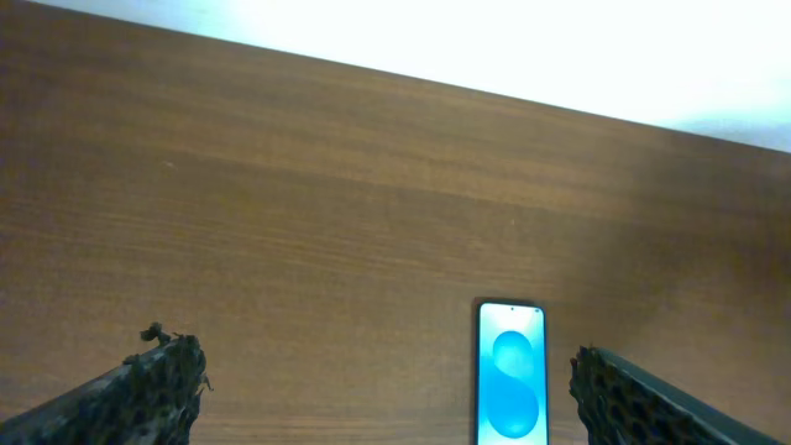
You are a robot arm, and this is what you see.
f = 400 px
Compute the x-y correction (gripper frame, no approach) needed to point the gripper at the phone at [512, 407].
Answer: Right 11.8 centimetres / down 27.4 centimetres.
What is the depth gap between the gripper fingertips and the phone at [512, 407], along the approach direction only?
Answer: 21.2 centimetres.
